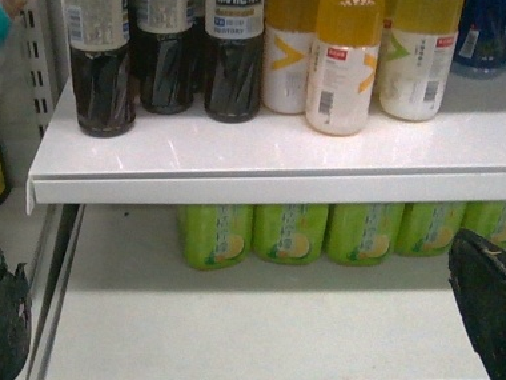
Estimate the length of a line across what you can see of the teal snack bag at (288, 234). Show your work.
Real size ≈ 9.7 cm
Edges: (253, 234), (324, 234)
Size in pixels = 324 - 253 = 71 px
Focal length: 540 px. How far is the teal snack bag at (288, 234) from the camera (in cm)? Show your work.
Depth = focal length · real size / size in pixels = 540 · 9.7 / 71 = 73.8 cm
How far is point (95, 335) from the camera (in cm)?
68.4
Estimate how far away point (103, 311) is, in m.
0.714
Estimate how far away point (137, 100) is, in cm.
65.6
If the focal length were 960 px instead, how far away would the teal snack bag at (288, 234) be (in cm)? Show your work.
Depth = focal length · real size / size in pixels = 960 · 9.7 / 71 = 131.2 cm
